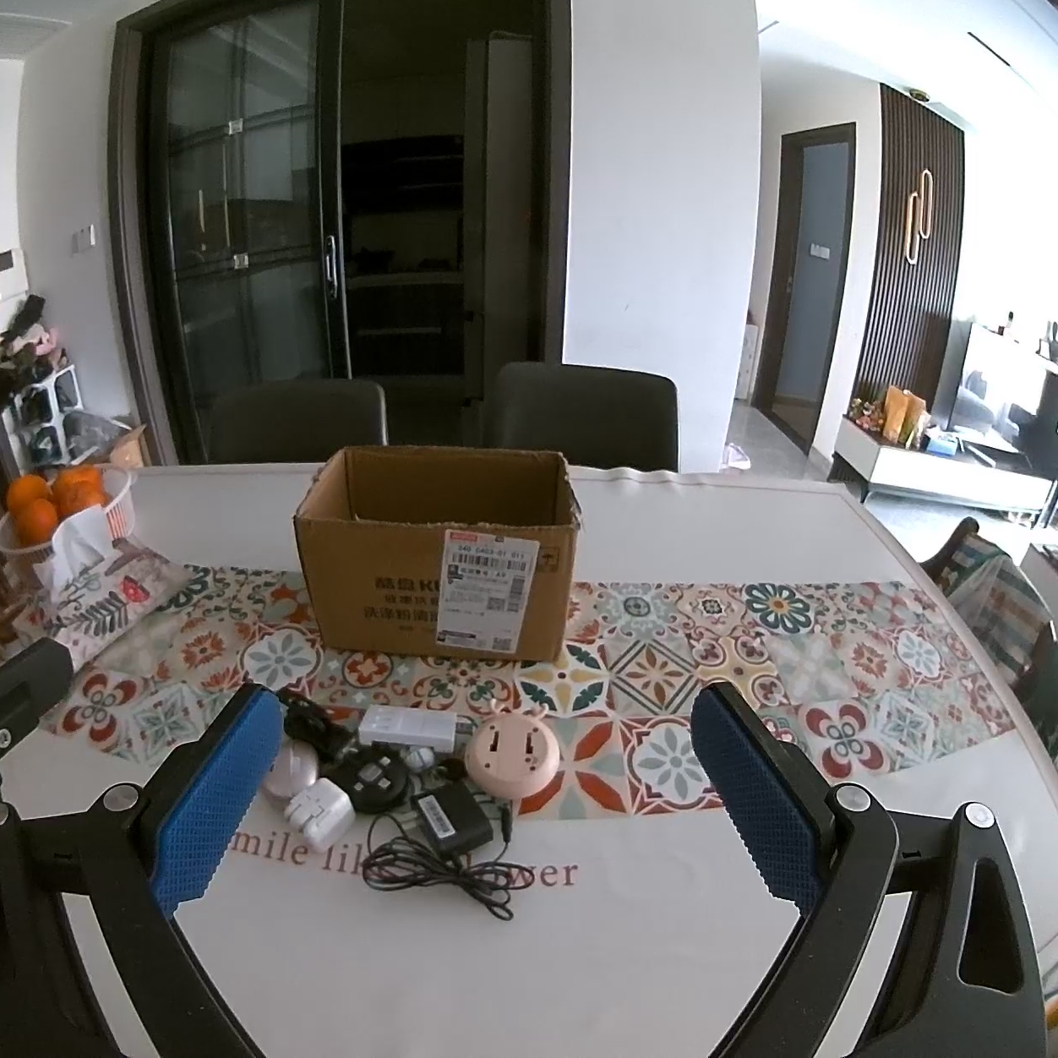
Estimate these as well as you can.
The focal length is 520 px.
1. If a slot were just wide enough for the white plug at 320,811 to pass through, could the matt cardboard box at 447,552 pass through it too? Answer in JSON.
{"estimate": "no"}
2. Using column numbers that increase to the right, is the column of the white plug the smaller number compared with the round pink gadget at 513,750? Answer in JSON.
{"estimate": "yes"}
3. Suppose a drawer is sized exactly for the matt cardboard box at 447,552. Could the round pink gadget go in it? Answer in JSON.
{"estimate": "yes"}
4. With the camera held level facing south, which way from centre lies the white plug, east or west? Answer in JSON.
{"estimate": "east"}
